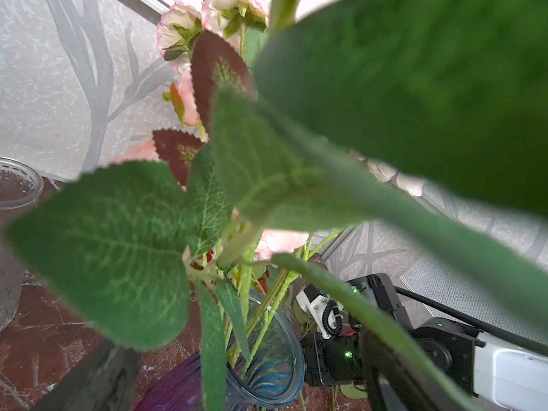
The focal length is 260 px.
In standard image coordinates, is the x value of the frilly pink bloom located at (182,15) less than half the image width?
Yes

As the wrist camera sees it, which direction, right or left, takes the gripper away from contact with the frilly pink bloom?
Right

